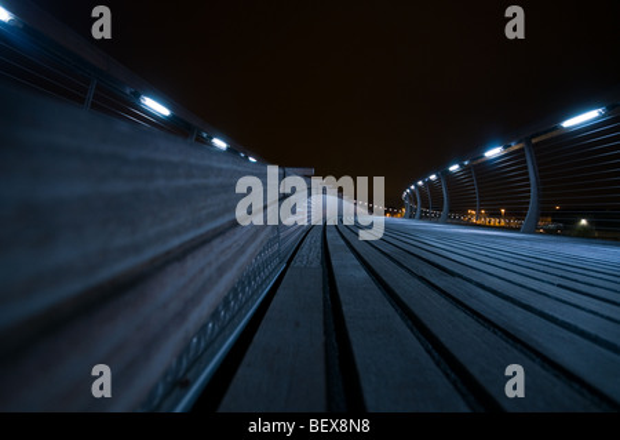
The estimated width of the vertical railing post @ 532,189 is 11.8 cm.
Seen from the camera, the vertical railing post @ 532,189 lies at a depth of 341.7 cm.
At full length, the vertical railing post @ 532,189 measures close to 115.0 cm.
